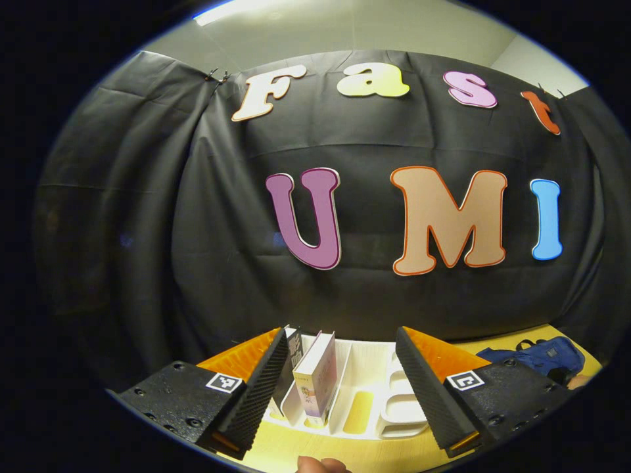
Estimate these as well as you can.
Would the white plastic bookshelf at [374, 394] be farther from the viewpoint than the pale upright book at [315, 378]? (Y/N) Y
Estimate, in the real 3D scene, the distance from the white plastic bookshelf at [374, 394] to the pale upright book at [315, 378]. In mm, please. 255
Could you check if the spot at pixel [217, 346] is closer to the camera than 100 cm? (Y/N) Y
